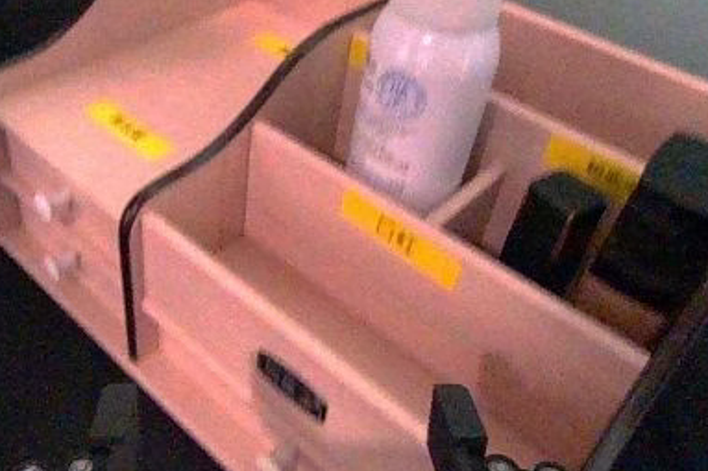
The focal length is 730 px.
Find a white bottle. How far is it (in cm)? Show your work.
Location: (433, 37)
Edge pixels: (370, 41), (493, 76)
Size in pixels = √((493 − 370)² + (76 − 41)²) = 128 px
True size ≈ 4.2 cm
Depth = focal length × true size ÷ size in pixels = 730 × 4.2 ÷ 128 = 24.0 cm
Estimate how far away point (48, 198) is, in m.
0.31
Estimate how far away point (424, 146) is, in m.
0.25
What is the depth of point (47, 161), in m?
0.30
